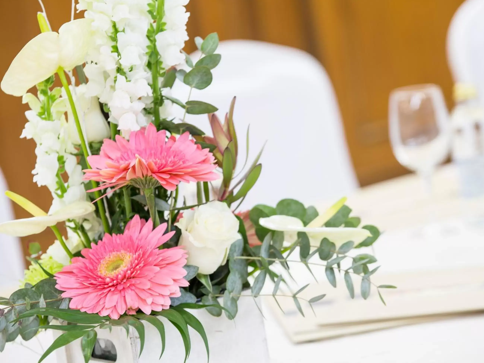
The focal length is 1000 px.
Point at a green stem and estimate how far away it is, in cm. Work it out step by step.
Position in the image: (84, 148)
Endpoints: (61, 67), (108, 232)
Span in the image = √((108 - 61)² + (232 - 67)²) = 172 px
True span ≈ 13.1 cm
Depth = focal length · true span / span in the image = 1000 · 13.1 / 172 = 76.2 cm
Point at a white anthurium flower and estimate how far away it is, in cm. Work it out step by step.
Position in the image: (314, 227)
Endpoints: (260, 223), (369, 232)
Span in the image = √((369 - 260)² + (232 - 223)²) = 109 px
True span ≈ 8.8 cm
Depth = focal length · true span / span in the image = 1000 · 8.8 / 109 = 80.7 cm
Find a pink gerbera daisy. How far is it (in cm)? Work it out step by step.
Position in the image: (150, 161)
Endpoints: (89, 162), (214, 159)
Span in the image = √((214 - 89)² + (162 - 159)²) = 125 px
True span ≈ 9.0 cm
Depth = focal length · true span / span in the image = 1000 · 9.0 / 125 = 72.0 cm
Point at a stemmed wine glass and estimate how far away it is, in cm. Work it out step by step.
Position in the image: (420, 132)
Endpoints: (414, 86), (431, 233)
Span in the image = √((431 - 414)² + (233 - 86)²) = 148 px
True span ≈ 20.2 cm
Depth = focal length · true span / span in the image = 1000 · 20.2 / 148 = 136.5 cm
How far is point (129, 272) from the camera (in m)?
0.713
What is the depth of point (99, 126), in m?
0.783
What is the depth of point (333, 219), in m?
0.838
